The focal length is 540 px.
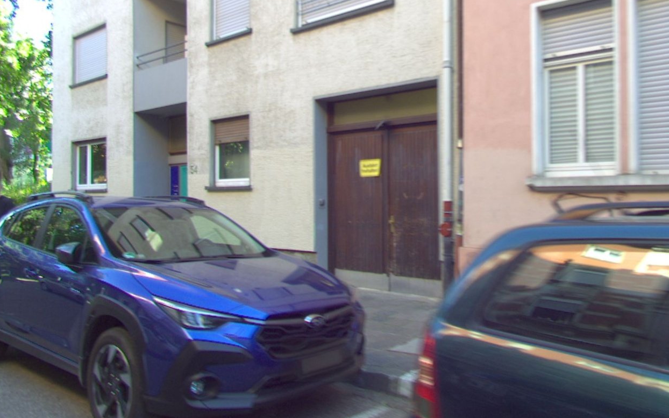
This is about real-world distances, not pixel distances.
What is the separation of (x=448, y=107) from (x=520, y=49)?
1171 millimetres

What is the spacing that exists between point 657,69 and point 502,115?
5.55ft

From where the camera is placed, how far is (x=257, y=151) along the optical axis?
9597 mm

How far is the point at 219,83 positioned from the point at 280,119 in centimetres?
195

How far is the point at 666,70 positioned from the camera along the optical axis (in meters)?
5.05

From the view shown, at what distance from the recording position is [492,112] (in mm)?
6238

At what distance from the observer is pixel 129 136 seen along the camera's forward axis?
42.1 feet

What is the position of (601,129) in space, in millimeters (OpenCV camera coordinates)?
(2924, -843, 5612)

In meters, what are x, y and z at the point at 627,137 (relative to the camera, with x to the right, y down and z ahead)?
(2.98, -0.70, 5.21)

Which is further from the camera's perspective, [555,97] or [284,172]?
[284,172]

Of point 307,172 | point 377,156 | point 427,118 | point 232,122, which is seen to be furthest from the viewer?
point 232,122

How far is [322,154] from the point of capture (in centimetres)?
869

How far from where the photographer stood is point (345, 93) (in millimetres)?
8469

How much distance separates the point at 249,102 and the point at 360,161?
2.63 m

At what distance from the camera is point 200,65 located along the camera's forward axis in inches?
423

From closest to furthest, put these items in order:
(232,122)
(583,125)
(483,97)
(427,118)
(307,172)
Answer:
(583,125) → (483,97) → (427,118) → (307,172) → (232,122)

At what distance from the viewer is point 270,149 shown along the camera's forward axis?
9.38 meters

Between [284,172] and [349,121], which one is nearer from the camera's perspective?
[349,121]

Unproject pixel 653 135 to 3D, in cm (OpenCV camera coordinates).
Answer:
(322, -72, 515)

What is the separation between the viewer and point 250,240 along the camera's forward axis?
498cm

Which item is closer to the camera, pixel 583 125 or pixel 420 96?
pixel 583 125

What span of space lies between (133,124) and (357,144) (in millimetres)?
6672

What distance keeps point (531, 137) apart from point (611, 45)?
4.11 feet
